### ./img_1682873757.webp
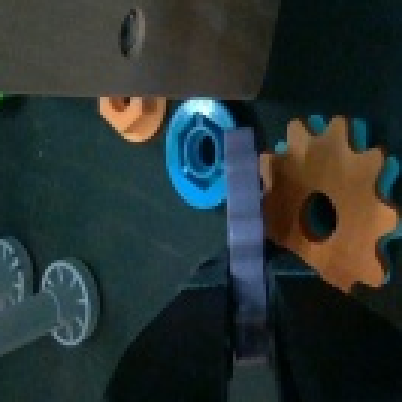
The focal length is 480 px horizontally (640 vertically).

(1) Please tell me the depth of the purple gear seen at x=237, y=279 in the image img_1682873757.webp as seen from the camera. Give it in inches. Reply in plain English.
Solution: Its depth is about 4.7 inches.
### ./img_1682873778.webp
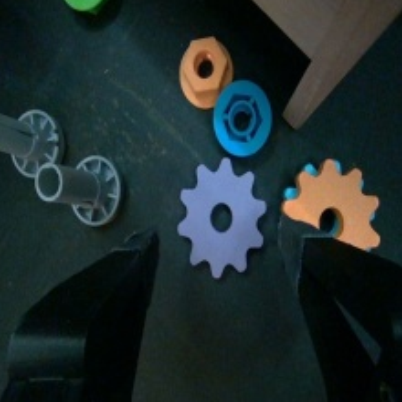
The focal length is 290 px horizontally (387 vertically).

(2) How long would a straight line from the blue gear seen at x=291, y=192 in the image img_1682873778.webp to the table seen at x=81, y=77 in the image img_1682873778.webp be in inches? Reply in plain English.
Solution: Straight line: 5.5 inches.
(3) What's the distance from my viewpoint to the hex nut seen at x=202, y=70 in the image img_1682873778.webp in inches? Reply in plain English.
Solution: I'd estimate 6.9 inches.
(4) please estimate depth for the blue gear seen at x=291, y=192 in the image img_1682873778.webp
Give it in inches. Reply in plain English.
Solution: Its depth is about 6.3 inches.
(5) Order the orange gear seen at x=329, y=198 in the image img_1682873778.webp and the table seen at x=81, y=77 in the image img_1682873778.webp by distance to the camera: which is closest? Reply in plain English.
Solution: That's the orange gear.
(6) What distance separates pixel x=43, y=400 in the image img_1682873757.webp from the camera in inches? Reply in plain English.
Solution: Looks like 10.4 inches.
